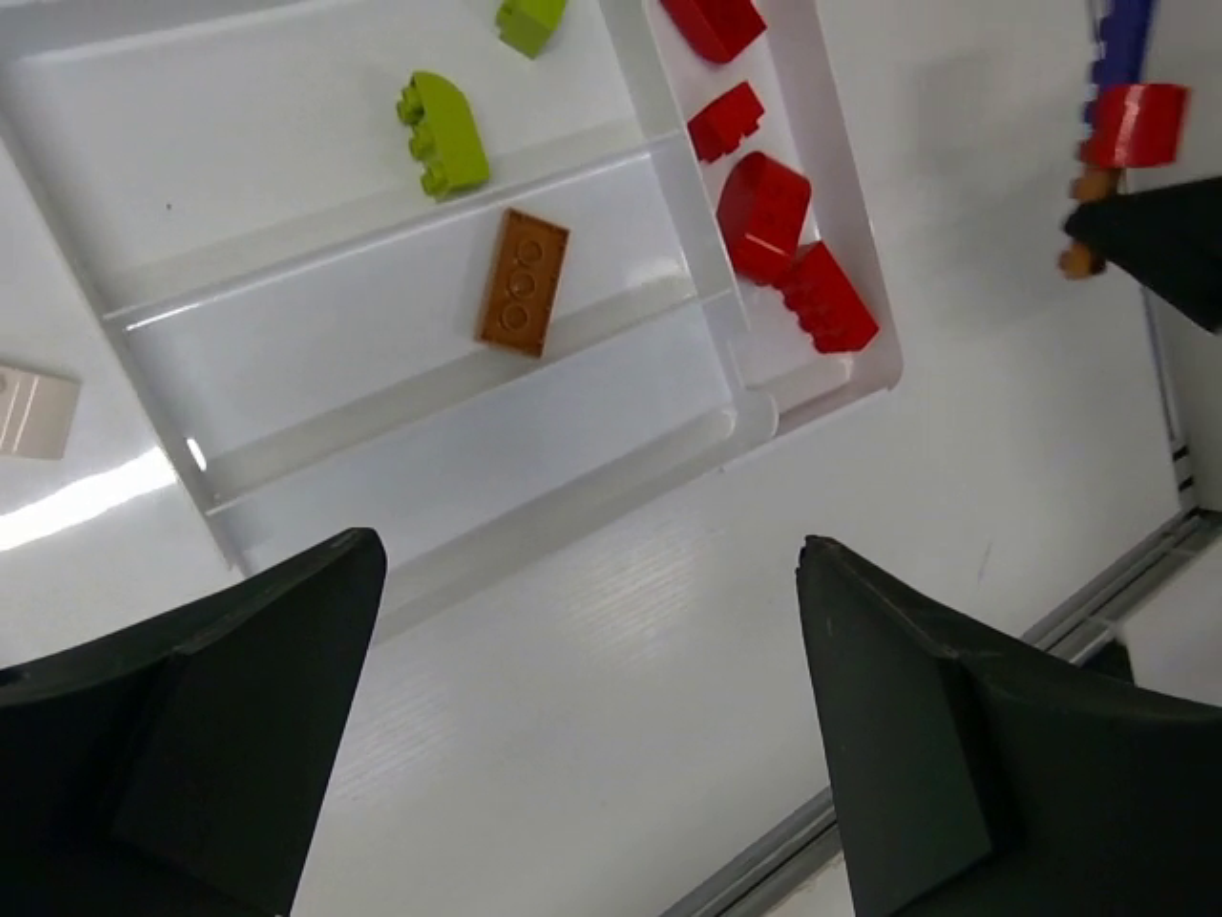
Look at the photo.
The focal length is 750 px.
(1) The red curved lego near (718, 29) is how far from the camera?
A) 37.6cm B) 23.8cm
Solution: A
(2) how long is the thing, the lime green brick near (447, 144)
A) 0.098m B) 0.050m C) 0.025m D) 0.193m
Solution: B
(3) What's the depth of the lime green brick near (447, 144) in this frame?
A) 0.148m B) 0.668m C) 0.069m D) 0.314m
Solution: D
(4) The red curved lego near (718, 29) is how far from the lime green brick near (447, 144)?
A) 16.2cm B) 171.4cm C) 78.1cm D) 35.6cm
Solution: A
